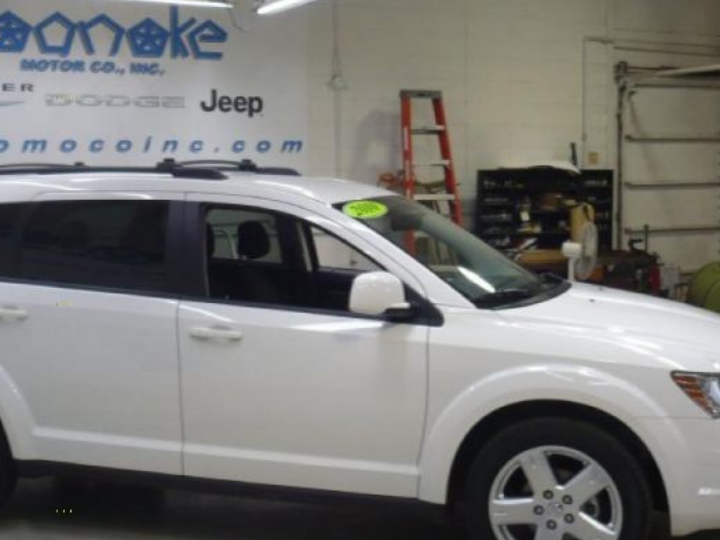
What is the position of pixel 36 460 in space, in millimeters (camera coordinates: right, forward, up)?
(-1510, 4818, -889)

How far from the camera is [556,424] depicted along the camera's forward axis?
4.17m

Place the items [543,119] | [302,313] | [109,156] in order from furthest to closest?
1. [543,119]
2. [109,156]
3. [302,313]

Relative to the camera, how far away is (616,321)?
4401 millimetres

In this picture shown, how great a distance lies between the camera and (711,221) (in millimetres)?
12190

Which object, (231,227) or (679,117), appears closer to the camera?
(231,227)

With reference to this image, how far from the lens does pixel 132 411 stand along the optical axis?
4651mm

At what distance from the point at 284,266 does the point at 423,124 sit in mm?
5244

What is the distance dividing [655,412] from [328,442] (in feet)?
4.40

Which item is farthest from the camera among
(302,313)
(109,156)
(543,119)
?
(543,119)

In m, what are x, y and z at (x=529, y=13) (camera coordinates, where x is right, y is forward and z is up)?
(1.76, 10.73, 2.67)

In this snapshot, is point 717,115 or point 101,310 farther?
point 717,115

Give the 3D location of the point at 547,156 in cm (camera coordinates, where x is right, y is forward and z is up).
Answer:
(197, 1092, 120)

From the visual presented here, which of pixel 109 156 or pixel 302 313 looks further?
pixel 109 156

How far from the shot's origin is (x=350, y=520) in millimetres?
5235

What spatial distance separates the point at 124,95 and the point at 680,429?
6081 mm

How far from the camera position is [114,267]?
15.7 feet

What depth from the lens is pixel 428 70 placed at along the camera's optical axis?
33.3 feet

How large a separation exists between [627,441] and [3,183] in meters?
3.19

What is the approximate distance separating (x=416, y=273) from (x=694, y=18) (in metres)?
8.90

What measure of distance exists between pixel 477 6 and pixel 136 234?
6.51m

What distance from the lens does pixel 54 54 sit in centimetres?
848

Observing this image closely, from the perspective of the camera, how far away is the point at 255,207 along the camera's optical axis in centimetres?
474
